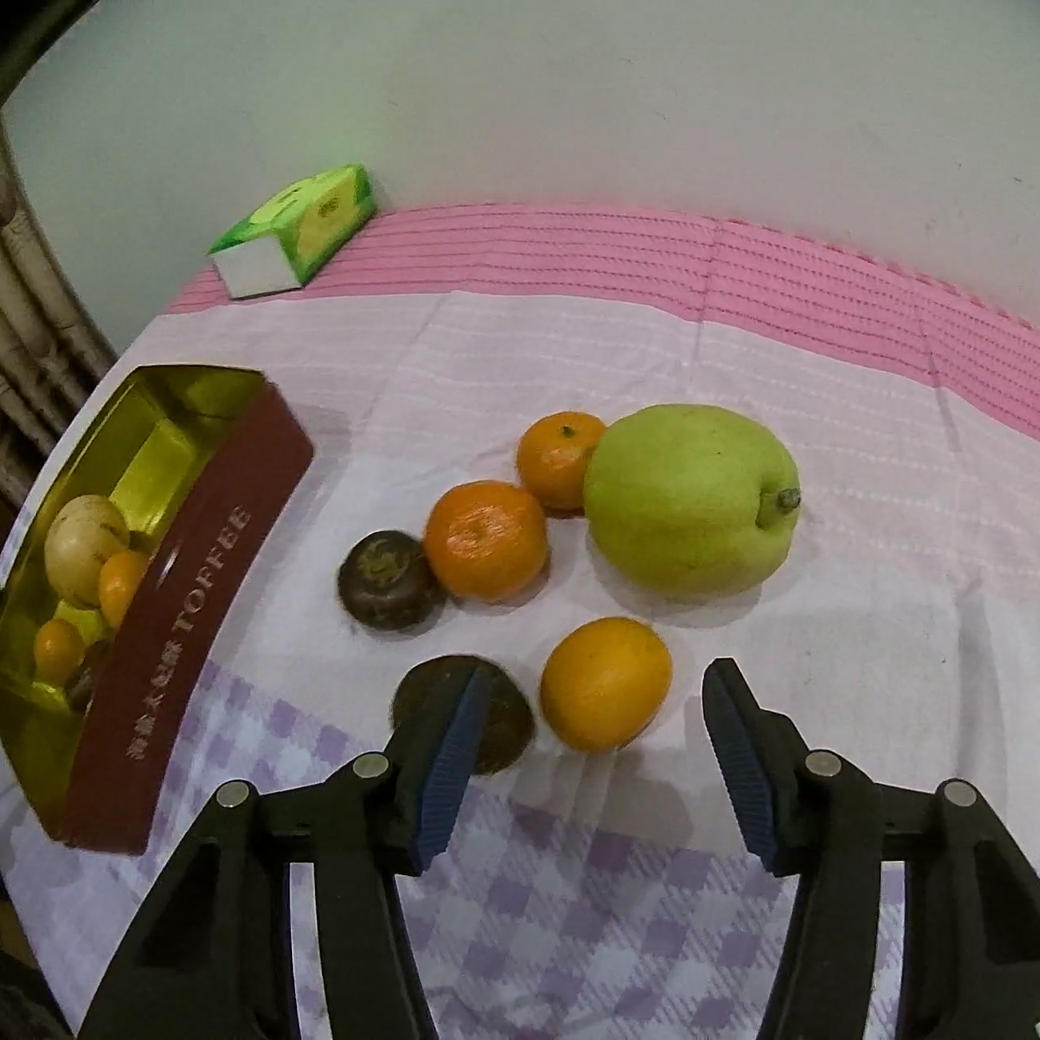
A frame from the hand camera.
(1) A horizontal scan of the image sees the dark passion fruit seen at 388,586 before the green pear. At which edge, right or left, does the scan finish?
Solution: Right
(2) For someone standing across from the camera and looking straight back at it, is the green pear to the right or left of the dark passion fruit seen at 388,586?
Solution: Left
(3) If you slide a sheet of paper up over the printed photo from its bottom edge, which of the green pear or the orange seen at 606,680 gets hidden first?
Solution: The orange
